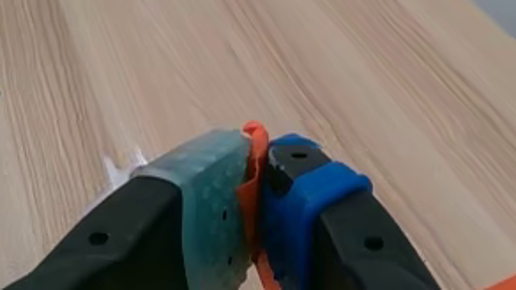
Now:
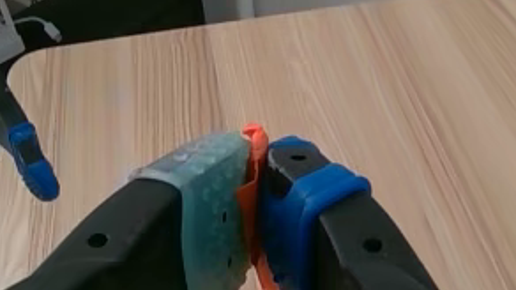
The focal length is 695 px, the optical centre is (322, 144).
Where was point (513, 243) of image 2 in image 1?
[298, 54]
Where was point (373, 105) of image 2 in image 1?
out of view
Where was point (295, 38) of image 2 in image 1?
out of view
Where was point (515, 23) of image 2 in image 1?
out of view
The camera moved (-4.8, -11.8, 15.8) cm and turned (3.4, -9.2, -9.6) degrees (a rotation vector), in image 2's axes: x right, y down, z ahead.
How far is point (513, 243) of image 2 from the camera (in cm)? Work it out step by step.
Match in image 1: (298, 54)
Lens distortion: small
Without the rotation = (298, 54) rotated by (-3.4, 9.2, 9.6) degrees = (421, 102)
Shift in y = 102 - 243 = -141 px
Pixels from centre = 102 - 144 = -42 px
Depth = (focal length * move down - pixels from centre * move ahead) / shift = (695 * (-11.8) - (-42) * 15.8) / (-141) = (-8201 - (-663.6)) / (-141) = -7537.4 / (-141) = 53.5 cm
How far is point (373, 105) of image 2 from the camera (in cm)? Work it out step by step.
Match in image 1: out of view, so can't triangulate
Estimated depth ≈ 64.6 cm
